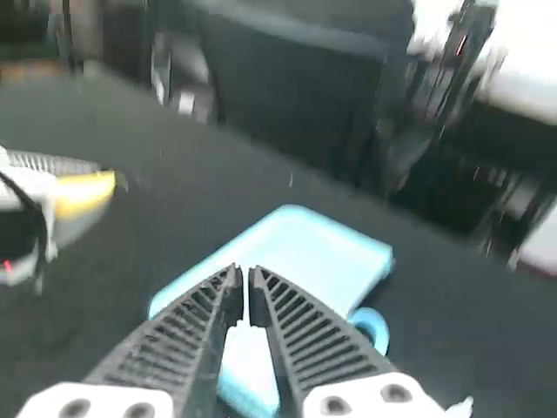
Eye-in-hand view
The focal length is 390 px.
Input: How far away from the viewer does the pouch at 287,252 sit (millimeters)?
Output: approximately 383 millimeters
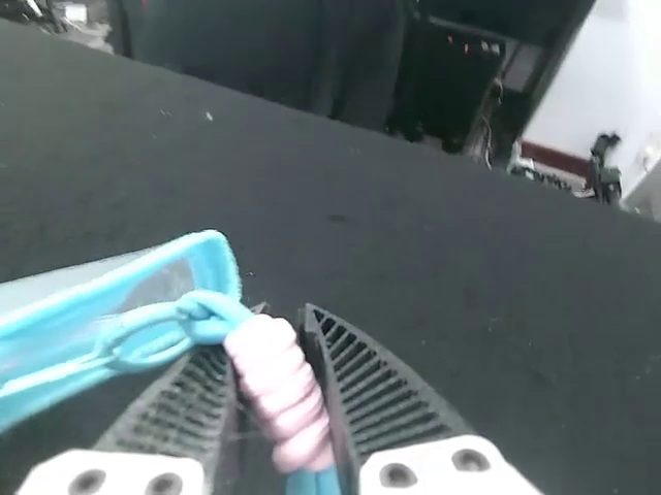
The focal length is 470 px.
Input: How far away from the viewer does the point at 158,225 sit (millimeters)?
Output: approximately 318 millimeters
